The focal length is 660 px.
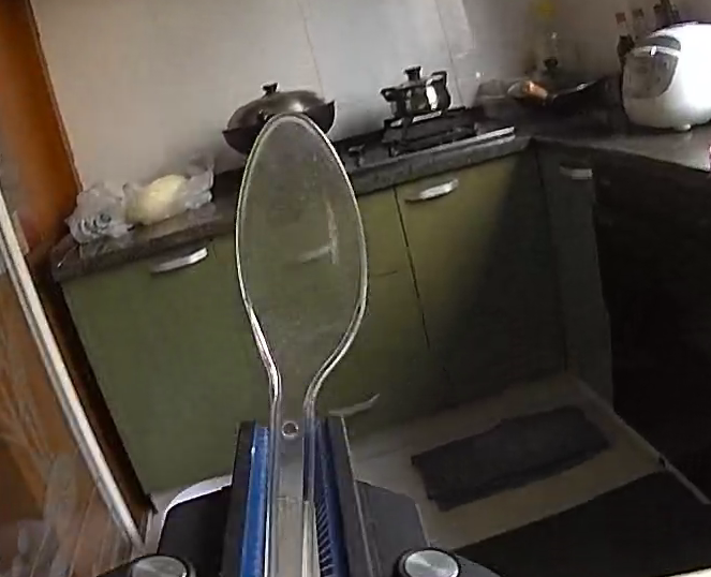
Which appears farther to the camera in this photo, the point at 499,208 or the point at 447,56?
the point at 447,56

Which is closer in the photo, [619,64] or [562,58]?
[619,64]

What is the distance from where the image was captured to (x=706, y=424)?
3.928ft

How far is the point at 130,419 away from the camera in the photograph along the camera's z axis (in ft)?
5.519

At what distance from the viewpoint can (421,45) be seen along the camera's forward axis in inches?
81.12

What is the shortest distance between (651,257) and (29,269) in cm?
138.6

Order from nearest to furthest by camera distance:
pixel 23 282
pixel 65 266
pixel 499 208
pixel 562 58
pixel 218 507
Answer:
1. pixel 218 507
2. pixel 23 282
3. pixel 65 266
4. pixel 499 208
5. pixel 562 58

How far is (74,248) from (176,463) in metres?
0.659

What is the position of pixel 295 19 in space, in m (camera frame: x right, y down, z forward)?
(-0.176, -0.850, 1.969)

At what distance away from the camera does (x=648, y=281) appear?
129.6 cm

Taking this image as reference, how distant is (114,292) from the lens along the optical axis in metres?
1.564

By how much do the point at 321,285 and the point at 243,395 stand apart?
64.06 inches

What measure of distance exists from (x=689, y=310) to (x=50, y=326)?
1.404 metres

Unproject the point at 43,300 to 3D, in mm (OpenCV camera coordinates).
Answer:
(-741, 30, 1455)

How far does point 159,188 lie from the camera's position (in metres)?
1.744

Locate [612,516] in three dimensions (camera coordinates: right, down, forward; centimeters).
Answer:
(59.2, 50.9, 135.6)

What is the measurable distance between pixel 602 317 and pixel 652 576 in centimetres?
65.3

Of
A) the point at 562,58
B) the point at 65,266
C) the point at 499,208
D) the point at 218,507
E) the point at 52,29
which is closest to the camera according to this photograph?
the point at 218,507

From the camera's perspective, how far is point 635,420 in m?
1.532

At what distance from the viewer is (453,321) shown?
1.762m

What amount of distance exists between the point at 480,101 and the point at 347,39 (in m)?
0.485

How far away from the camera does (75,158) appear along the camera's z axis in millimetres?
1956

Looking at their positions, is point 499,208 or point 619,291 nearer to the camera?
point 619,291
